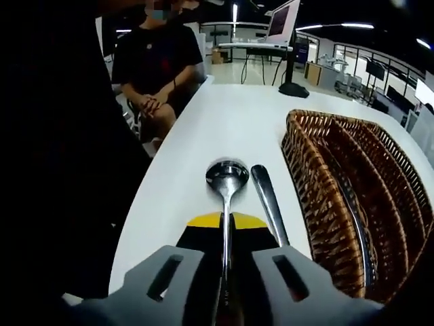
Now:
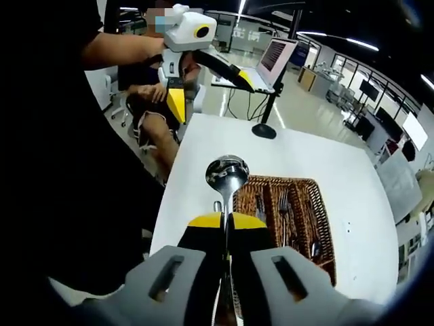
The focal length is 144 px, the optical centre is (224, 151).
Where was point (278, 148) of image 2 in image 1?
[315, 106]
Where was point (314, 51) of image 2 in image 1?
[313, 46]
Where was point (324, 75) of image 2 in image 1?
[328, 66]
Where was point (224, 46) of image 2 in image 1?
[226, 57]
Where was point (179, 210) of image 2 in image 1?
[174, 190]
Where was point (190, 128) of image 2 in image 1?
[198, 95]
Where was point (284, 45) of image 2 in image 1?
[288, 7]
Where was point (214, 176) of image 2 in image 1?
moved
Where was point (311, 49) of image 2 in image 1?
[310, 45]
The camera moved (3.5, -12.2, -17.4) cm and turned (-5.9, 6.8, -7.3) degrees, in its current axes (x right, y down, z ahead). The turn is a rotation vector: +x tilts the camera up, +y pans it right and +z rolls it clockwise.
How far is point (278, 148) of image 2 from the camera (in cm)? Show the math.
In image 1: (315, 106)
Lens distortion: too large to triangulate
Estimated depth ≈ 52.1 cm
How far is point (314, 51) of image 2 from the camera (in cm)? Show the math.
In image 1: (313, 46)
Lens distortion: too large to triangulate
Estimated depth ≈ 400.2 cm
